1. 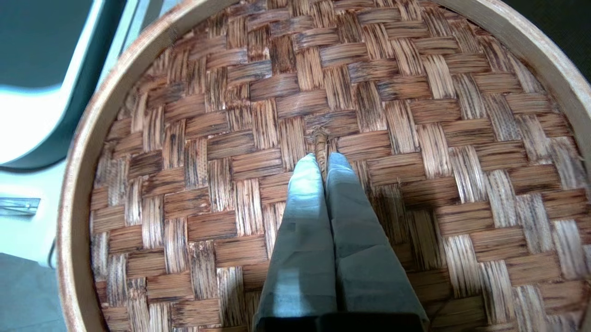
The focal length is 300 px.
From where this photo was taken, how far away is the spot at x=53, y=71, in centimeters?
43.3 cm

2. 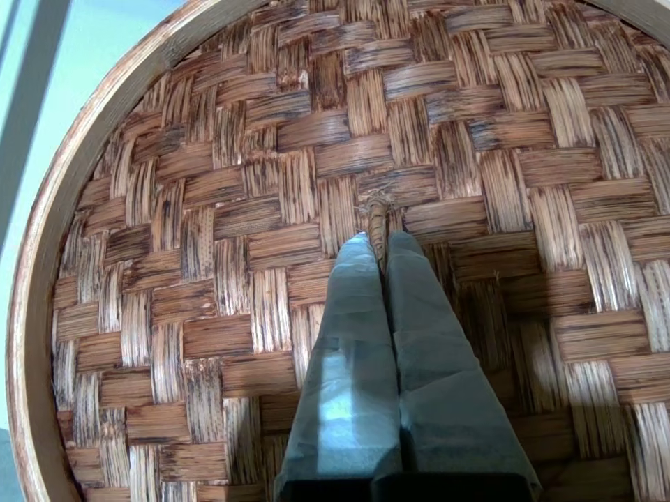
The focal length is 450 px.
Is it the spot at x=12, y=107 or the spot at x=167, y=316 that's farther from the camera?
The spot at x=12, y=107

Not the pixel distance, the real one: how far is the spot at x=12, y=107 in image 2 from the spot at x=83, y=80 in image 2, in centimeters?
5.4 cm

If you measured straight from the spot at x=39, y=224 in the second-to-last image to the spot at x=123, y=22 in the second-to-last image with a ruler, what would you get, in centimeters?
30.4 cm

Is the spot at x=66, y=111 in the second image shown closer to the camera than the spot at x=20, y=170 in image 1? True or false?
True

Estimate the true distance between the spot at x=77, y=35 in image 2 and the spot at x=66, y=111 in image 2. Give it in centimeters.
5.8 cm

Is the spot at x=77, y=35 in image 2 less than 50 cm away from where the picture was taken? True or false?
True

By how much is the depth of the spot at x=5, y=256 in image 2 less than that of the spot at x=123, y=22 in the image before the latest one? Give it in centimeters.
11.2 cm

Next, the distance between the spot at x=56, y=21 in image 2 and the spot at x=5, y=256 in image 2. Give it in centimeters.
17.6 cm

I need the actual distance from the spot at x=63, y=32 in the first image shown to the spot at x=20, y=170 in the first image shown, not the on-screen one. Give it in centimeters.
21.1 cm

